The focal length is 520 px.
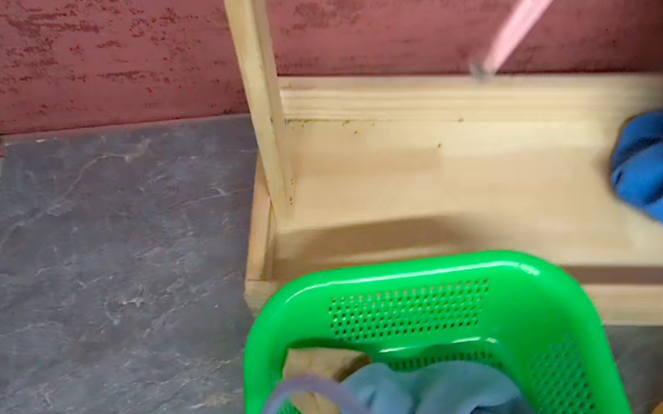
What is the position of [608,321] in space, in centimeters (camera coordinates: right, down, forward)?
(26.1, 10.2, 47.7)

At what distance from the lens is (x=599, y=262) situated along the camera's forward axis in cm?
50.5

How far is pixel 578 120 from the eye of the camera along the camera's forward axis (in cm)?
59.1

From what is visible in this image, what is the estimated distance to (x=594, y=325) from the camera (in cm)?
37.8

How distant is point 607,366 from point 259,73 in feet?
1.029

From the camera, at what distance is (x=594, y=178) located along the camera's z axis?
1.815ft

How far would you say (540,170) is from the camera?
22.07 inches

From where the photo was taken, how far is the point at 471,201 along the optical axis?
1.785 ft

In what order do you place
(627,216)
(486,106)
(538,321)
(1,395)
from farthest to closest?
(486,106), (627,216), (1,395), (538,321)

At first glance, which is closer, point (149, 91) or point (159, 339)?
point (159, 339)

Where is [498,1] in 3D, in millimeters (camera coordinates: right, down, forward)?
(166, -187, 542)

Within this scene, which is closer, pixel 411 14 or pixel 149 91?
pixel 411 14

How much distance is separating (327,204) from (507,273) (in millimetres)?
205

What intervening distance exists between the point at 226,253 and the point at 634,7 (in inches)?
19.06

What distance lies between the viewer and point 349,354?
0.431m

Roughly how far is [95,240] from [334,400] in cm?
30.6

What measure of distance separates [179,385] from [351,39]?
36.8cm

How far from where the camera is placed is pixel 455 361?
425mm

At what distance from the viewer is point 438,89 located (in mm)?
569

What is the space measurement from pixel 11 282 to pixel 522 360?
1.633ft

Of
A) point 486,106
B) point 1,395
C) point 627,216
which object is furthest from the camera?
point 486,106

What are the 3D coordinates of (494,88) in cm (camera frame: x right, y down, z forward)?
(17.4, -11.4, 56.9)
